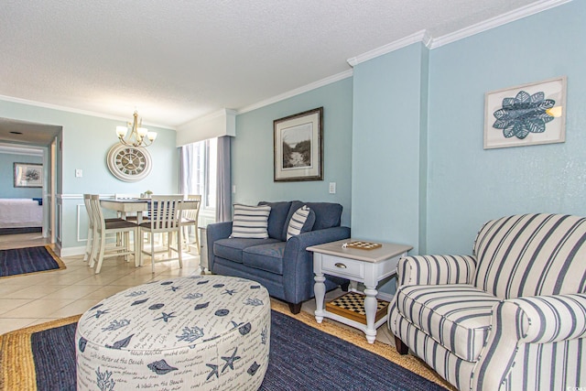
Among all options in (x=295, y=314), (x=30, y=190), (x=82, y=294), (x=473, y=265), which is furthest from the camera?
(x=30, y=190)

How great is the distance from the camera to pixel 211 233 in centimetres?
322

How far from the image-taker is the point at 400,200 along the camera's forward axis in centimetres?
241

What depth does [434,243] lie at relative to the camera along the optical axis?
7.97 ft

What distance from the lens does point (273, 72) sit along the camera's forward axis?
304 centimetres

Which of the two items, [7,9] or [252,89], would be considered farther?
[252,89]

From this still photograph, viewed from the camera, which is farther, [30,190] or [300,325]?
[30,190]

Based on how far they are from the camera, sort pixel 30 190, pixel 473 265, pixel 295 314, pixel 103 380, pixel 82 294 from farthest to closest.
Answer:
pixel 30 190, pixel 82 294, pixel 295 314, pixel 473 265, pixel 103 380

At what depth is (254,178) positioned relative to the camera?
4199mm

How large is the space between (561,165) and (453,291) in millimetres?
1174

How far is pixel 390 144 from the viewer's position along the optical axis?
2475mm

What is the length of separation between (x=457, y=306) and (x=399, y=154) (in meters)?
1.39

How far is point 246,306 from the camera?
143 centimetres

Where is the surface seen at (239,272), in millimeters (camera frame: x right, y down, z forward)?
(-541, 776, 2824)

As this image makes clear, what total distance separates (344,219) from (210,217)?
2994mm

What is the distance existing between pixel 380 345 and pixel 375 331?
0.10 m

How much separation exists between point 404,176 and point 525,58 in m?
1.15

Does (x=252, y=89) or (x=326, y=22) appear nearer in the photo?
(x=326, y=22)

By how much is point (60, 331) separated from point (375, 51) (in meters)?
3.37

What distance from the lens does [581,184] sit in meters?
1.79

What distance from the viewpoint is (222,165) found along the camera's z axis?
4477 mm

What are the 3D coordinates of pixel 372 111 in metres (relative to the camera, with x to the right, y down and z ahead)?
(0.74, -0.78, 2.60)

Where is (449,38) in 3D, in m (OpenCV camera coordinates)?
(1.30, -1.31, 2.33)
